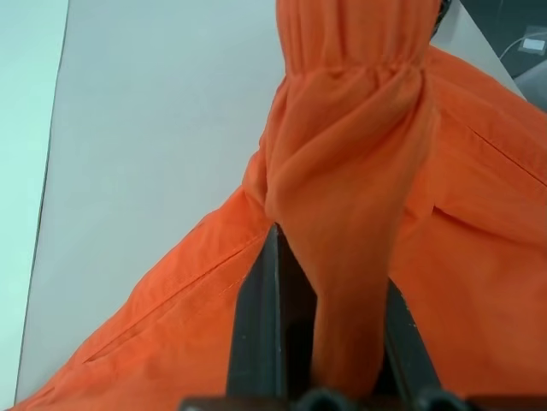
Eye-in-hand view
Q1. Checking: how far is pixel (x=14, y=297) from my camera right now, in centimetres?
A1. about 25.8 cm

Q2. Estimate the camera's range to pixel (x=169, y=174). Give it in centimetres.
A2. about 27.5 cm

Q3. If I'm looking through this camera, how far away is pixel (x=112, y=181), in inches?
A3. about 11.2 in

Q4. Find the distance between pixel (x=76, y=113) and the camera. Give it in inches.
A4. about 13.0 in

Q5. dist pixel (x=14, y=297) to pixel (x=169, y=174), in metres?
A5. about 0.152 m

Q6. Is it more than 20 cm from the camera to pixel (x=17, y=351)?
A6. yes

